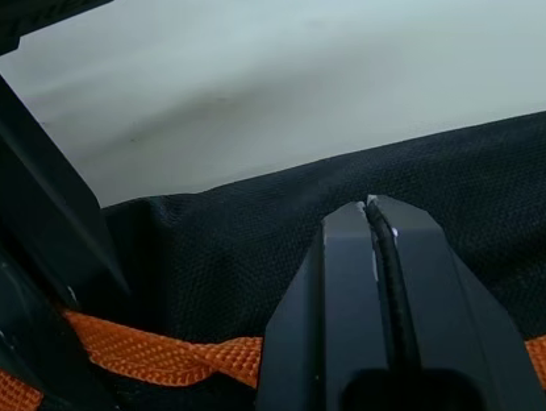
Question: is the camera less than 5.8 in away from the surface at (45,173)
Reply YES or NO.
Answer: YES

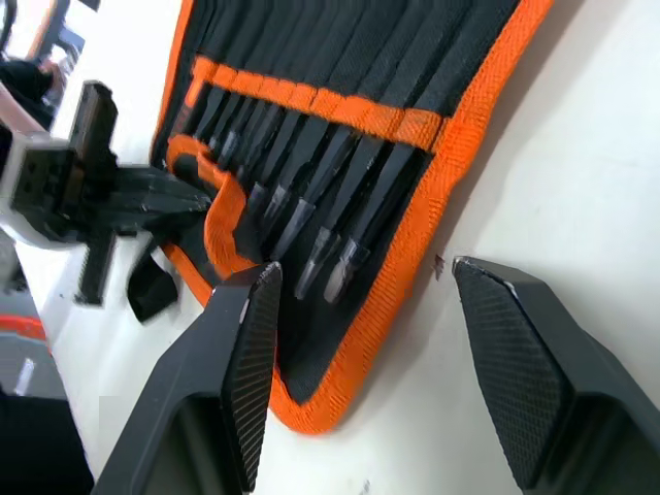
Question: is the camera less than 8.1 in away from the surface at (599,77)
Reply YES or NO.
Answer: YES

